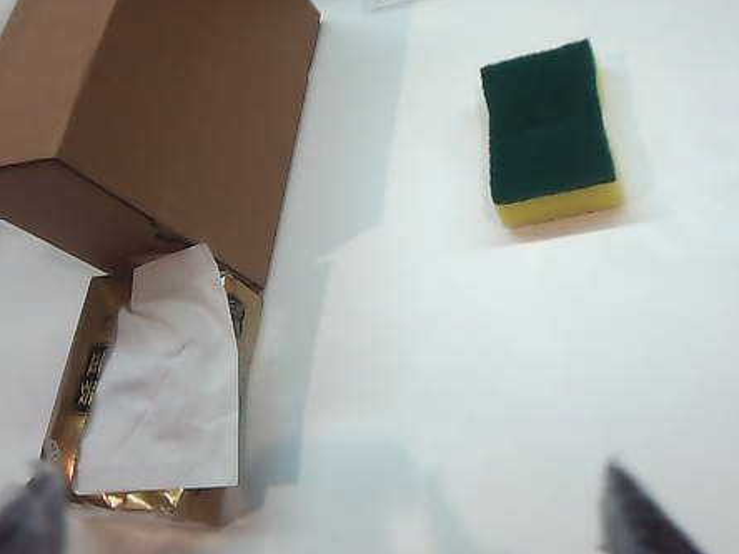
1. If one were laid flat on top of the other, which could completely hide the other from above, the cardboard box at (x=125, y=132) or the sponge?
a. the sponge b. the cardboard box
b
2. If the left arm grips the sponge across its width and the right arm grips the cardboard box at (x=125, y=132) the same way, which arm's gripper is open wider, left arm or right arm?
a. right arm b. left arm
a
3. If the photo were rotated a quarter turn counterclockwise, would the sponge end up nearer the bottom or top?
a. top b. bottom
a
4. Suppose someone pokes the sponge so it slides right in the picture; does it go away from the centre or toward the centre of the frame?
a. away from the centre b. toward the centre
a
